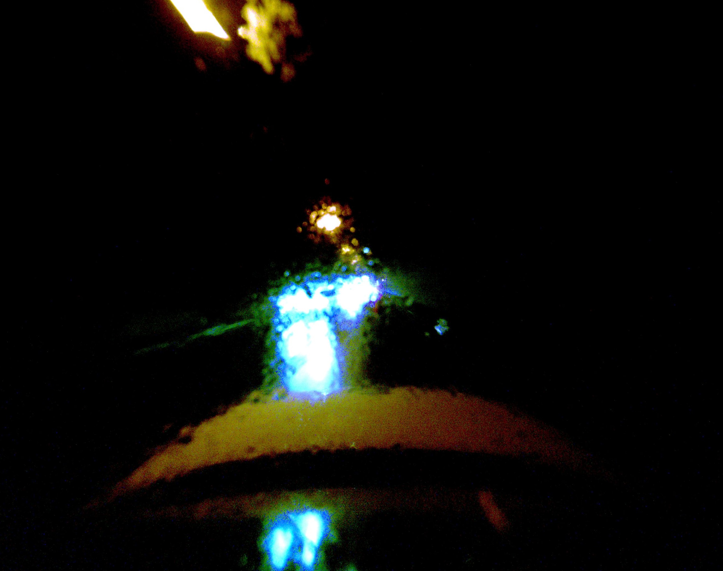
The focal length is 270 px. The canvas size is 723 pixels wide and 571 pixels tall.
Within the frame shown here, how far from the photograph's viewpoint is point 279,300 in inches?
764

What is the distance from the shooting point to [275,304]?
19.0m

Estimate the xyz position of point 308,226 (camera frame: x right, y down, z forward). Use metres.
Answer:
(-3.30, -3.25, 15.49)

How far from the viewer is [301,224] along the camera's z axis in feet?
48.8

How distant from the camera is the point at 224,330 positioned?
369 inches

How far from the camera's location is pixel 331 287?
606 inches

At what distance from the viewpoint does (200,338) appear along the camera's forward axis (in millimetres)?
8226

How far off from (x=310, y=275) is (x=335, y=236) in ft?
15.2

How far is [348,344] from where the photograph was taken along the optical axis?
23.1 ft

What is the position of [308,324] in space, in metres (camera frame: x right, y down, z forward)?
(-3.24, 2.22, 15.08)

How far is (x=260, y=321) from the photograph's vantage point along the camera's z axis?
40.8 feet

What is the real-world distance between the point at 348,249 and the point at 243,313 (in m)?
12.6

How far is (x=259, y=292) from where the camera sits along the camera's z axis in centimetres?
1650

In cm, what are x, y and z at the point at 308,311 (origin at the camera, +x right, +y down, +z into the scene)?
(-322, 151, 1511)
